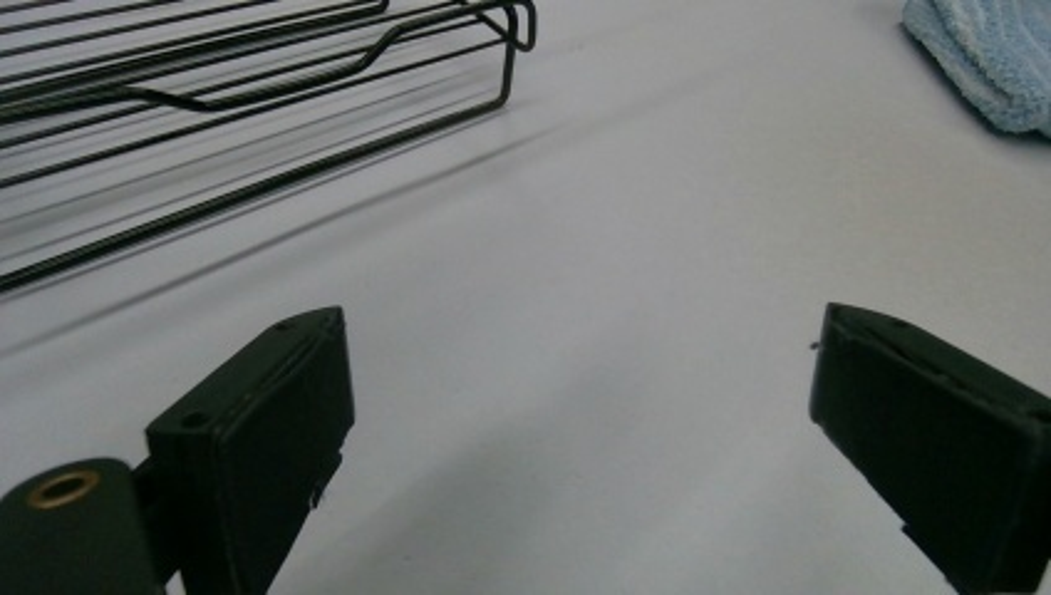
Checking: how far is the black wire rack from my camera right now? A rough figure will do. Maybe 21cm.
